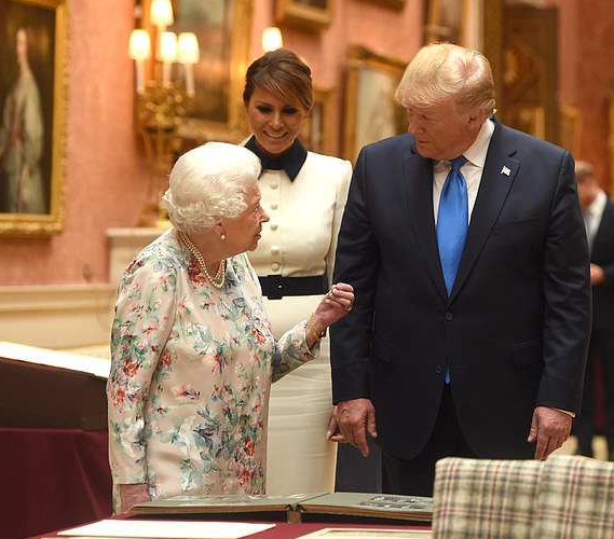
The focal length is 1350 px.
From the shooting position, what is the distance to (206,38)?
879 centimetres

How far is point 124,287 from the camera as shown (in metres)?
3.44

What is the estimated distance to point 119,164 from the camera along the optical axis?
812 centimetres

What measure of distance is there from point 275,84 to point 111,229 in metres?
3.65

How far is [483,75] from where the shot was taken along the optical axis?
3798mm

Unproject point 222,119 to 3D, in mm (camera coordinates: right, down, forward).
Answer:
(-562, -1005, 9021)

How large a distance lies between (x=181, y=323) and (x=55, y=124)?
166 inches

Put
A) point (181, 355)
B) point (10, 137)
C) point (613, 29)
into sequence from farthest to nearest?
point (613, 29) → point (10, 137) → point (181, 355)

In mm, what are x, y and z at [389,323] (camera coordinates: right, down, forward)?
(241, 160, 3963)

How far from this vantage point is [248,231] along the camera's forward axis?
3502 millimetres

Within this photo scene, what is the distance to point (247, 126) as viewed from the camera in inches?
366

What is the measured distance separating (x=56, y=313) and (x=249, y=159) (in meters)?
4.24

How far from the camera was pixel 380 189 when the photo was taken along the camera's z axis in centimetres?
399

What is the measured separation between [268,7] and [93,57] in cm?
241

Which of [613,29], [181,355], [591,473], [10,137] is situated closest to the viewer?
[591,473]

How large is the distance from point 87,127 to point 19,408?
337 cm

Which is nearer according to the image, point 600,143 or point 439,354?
point 439,354

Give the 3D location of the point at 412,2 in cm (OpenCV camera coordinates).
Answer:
(98, -248, 1254)

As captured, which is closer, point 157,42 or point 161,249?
point 161,249

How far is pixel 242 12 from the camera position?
362 inches

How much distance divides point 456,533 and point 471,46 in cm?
1186

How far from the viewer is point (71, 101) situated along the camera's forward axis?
7669 mm

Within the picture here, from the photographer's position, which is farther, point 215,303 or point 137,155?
point 137,155
